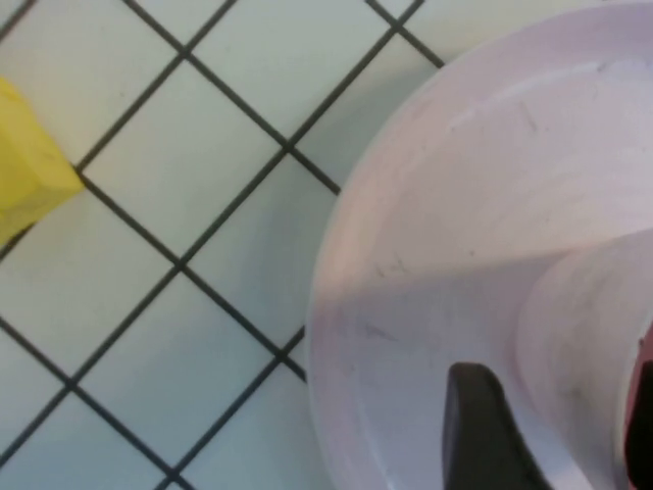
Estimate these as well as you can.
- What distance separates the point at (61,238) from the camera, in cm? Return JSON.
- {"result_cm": 20.2}
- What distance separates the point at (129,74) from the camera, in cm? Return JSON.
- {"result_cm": 20.3}
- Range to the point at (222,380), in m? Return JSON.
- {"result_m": 0.203}
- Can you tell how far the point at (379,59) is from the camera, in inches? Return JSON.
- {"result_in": 8.0}
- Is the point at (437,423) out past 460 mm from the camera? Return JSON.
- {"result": false}
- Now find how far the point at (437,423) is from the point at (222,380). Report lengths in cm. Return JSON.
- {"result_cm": 7.0}
